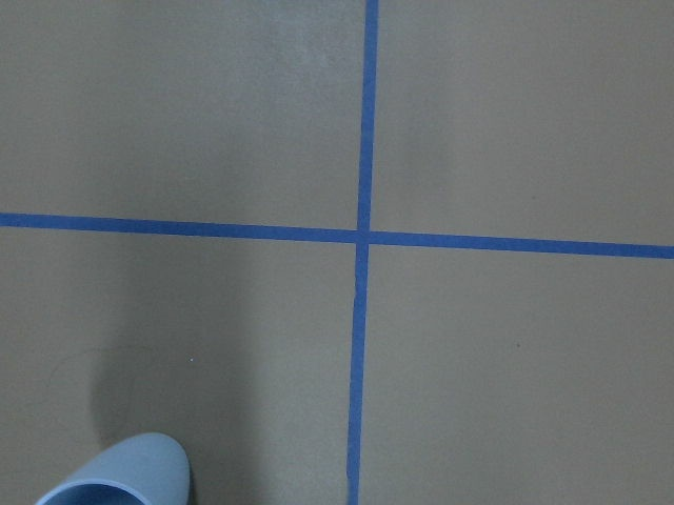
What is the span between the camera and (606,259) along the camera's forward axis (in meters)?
0.389

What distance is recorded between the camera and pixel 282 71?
0.374 meters

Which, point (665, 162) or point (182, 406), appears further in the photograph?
point (665, 162)

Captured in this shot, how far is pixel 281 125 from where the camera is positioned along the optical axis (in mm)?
374

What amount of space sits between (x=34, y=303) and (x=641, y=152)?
0.488 metres

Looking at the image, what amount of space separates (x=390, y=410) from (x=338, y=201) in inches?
6.60

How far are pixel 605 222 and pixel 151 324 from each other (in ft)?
1.195

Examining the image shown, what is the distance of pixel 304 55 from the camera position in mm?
375

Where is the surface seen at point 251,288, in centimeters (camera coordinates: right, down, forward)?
(-6.6, 2.9, 37.1)

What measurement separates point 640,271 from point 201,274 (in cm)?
34.9

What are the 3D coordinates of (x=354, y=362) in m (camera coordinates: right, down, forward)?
(0.013, 0.087, 0.376)

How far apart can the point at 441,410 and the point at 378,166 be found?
197 mm

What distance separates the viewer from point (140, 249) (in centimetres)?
36.6

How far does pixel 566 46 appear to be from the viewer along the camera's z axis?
0.387 m

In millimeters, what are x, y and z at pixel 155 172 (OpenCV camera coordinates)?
(-138, -60, 368)

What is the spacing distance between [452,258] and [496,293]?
0.045m

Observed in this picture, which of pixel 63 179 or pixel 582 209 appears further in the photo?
pixel 582 209

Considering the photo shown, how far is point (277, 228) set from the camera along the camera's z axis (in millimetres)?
372

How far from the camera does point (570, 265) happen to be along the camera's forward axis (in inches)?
15.24

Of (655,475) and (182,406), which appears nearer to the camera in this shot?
(182,406)

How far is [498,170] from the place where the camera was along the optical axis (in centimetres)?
38.4
